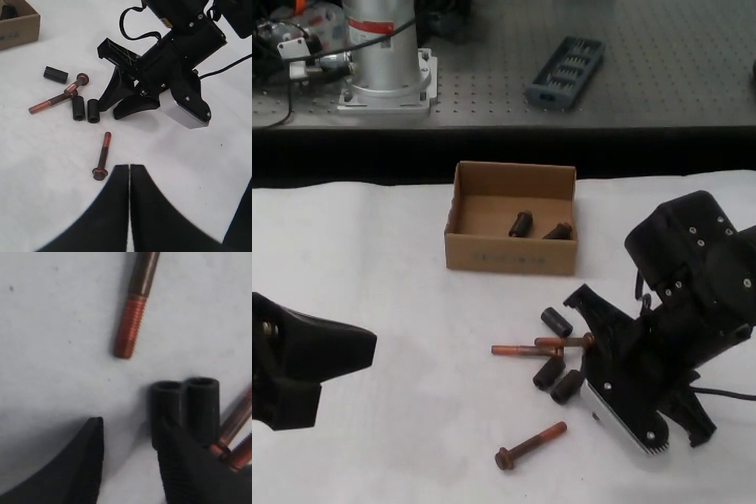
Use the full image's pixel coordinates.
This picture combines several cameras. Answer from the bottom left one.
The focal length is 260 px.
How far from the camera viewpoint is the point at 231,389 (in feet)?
0.52

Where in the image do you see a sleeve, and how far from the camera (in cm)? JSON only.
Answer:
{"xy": [166, 401], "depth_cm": 12.0}

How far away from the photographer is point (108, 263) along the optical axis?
0.357 feet

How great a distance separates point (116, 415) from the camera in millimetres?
126

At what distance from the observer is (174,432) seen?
10.5cm

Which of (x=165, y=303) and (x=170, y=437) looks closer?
(x=170, y=437)

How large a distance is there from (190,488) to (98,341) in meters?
0.07

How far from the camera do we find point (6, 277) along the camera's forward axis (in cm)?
9.4

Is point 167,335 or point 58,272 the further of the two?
point 167,335

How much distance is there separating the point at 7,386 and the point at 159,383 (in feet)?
0.23

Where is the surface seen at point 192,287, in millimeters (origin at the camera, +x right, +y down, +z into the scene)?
(34, -47, 130)

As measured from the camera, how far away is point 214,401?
0.435 ft

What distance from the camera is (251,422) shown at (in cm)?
17.3

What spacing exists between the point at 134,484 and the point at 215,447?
49mm

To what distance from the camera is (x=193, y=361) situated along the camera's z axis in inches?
5.52

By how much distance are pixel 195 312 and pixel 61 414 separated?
8.4 centimetres

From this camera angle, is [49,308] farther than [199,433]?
No

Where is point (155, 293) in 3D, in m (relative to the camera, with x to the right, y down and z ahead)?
(0.014, -0.040, 0.121)
